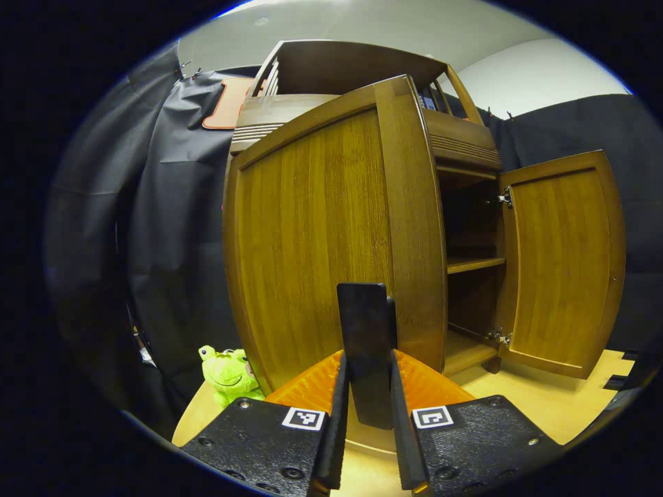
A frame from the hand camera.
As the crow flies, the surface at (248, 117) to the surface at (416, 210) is 12.7 in.
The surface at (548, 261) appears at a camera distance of 10.3 in.
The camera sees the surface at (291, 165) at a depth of 8.0 in.
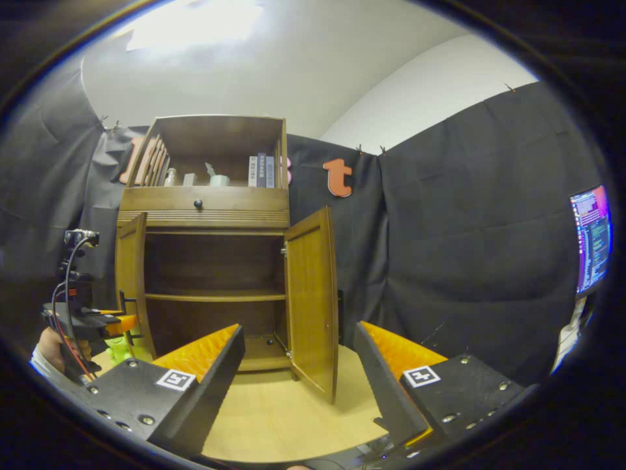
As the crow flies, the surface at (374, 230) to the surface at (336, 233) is 10.3 in.
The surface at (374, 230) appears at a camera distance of 48.9 in.
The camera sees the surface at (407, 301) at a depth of 41.3 in.
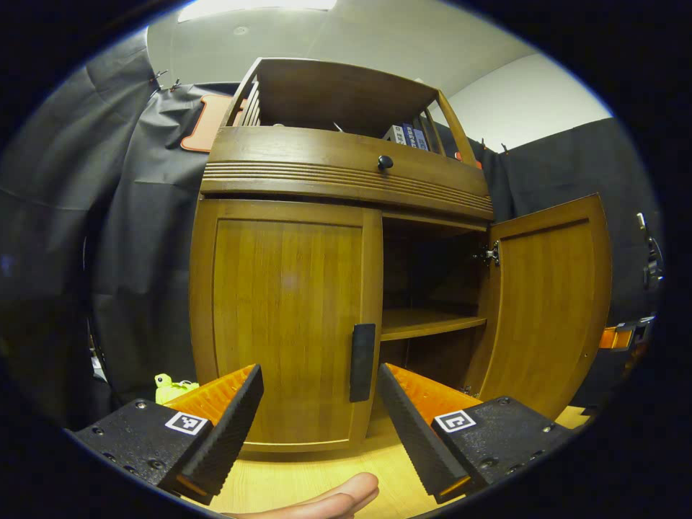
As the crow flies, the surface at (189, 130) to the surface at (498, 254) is 37.6 in.
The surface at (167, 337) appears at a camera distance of 19.5 in.
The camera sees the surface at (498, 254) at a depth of 15.2 in.
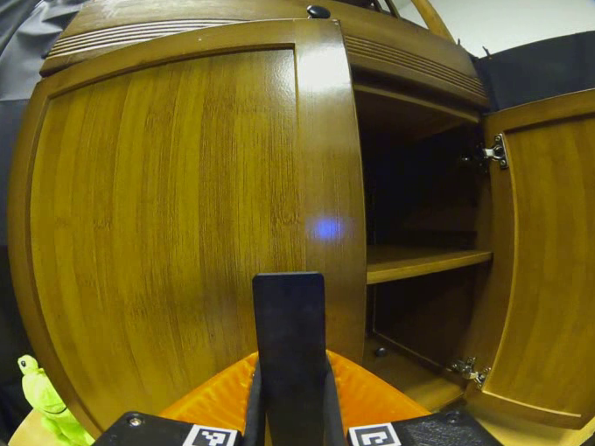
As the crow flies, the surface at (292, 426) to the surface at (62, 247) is 7.4 in.
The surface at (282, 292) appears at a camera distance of 4.5 in.
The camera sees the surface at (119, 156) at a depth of 5.7 in.
